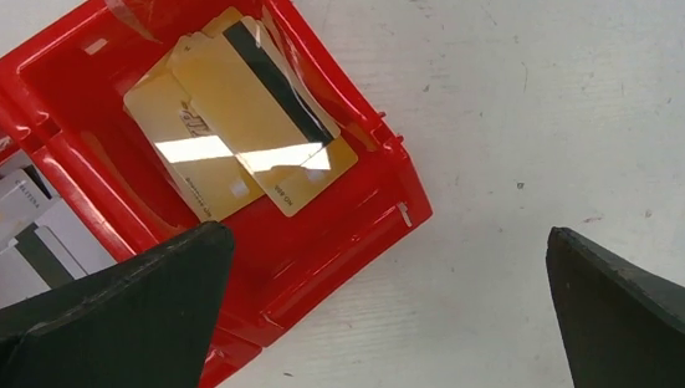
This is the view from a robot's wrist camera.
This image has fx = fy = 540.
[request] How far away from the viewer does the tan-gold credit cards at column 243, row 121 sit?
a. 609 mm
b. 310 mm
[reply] b. 310 mm
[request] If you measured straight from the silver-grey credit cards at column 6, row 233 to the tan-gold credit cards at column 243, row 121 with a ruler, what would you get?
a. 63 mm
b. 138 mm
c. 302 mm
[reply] b. 138 mm
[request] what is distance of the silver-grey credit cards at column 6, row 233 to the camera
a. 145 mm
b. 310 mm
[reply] b. 310 mm
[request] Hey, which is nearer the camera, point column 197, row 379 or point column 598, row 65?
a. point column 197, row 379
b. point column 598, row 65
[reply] a. point column 197, row 379
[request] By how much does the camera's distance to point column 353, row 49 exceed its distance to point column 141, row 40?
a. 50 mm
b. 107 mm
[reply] a. 50 mm
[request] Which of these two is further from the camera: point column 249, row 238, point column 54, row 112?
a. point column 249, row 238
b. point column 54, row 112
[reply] a. point column 249, row 238
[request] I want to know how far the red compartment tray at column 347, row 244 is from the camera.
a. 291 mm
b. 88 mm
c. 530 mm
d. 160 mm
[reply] a. 291 mm
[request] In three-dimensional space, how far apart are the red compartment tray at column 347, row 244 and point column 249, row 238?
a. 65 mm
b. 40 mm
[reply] a. 65 mm
